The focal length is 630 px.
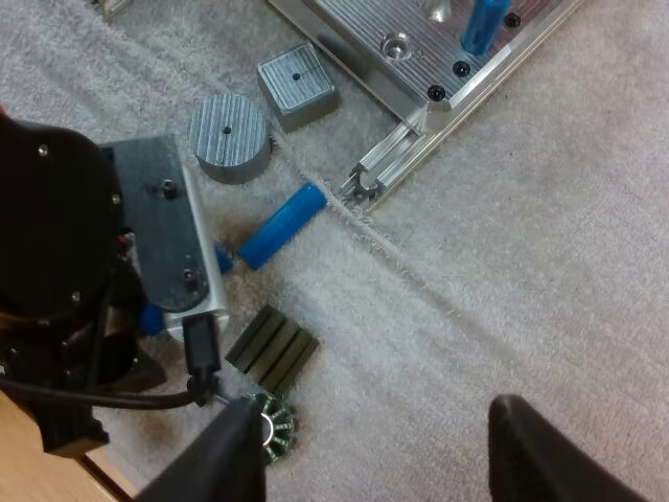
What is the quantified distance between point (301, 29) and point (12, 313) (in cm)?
27.7

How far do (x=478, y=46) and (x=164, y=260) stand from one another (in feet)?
0.731

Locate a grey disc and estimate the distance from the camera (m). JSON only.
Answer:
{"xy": [228, 130], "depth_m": 0.397}

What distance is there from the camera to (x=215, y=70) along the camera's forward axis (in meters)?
0.434

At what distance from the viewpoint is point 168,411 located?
1.247 feet

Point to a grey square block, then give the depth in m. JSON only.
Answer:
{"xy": [298, 78], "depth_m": 0.403}

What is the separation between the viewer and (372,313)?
0.398 metres

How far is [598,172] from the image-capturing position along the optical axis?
0.425 metres

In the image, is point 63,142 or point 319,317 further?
point 319,317

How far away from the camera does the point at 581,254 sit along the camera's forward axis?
0.411 meters

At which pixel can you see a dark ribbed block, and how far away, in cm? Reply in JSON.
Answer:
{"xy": [273, 350], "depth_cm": 35.4}

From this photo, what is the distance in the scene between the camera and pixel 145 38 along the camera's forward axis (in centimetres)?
43.9

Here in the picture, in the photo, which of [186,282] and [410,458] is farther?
[410,458]

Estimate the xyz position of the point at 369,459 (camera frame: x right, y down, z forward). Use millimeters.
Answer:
(16, 117, 377)

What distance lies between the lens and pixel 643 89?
0.441 meters

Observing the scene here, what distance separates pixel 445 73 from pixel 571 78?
0.118m

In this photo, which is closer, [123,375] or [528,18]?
[123,375]

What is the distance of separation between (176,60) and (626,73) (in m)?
0.309

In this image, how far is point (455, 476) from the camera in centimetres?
37.6

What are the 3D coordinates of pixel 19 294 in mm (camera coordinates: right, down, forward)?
(-108, 11, 214)
